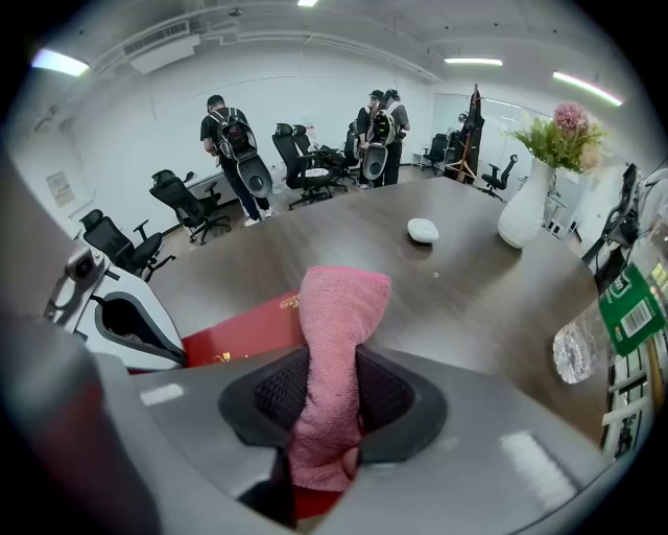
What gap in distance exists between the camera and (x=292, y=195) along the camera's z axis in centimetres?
246.0

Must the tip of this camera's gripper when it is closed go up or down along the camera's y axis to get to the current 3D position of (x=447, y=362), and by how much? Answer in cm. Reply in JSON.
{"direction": "down", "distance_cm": 4.6}

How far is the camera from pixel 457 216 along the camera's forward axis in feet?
1.11

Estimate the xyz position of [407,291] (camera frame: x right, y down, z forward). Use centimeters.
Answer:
(10.0, 3.0, 20.0)

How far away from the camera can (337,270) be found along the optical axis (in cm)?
12.2

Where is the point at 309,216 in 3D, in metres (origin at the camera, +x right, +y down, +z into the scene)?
(-0.058, -0.124, 0.365)

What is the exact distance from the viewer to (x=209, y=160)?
6.129 ft

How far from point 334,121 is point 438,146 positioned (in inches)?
120.91

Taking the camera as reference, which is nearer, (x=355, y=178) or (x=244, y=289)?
(x=244, y=289)

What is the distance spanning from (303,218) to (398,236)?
21.6cm

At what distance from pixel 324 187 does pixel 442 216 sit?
2.35 metres

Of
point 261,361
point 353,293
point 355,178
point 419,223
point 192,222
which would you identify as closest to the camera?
point 261,361

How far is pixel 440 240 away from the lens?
271 mm

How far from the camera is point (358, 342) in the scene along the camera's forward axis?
0.10m

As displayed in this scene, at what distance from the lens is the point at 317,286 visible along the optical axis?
11.7 centimetres

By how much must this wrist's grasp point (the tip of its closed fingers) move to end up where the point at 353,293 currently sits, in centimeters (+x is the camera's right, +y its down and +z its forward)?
(2.1, -3.6, 0.4)

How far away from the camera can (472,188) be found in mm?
517

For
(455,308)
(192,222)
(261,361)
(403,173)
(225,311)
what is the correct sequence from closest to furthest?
(261,361) < (455,308) < (225,311) < (192,222) < (403,173)

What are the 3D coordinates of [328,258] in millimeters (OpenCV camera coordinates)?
(-9, -16, 256)

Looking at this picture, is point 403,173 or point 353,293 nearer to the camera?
point 353,293

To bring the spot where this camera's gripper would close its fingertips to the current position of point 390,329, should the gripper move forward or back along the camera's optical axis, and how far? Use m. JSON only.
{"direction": "forward", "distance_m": 0.059}

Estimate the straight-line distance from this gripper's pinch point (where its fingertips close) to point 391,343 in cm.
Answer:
8.9

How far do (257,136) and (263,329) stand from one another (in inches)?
127.73

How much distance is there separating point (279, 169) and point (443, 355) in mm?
3223

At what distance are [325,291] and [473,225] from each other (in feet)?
1.39

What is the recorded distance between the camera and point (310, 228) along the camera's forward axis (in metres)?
0.33

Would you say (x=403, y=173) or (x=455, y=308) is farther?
(x=403, y=173)
